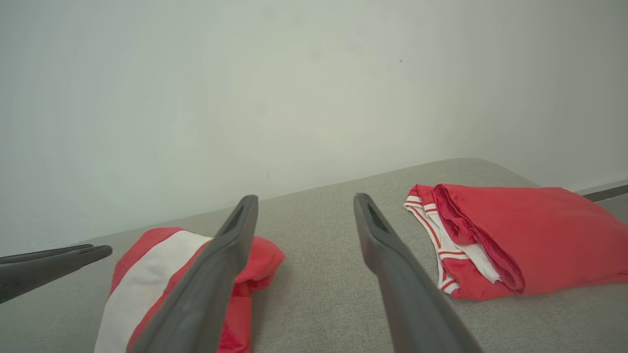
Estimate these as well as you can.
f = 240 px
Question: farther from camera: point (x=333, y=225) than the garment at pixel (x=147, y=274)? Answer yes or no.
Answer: Yes.

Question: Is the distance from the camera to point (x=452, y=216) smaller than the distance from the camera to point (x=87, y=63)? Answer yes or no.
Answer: Yes.

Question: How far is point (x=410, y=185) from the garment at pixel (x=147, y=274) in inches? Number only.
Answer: 15.6

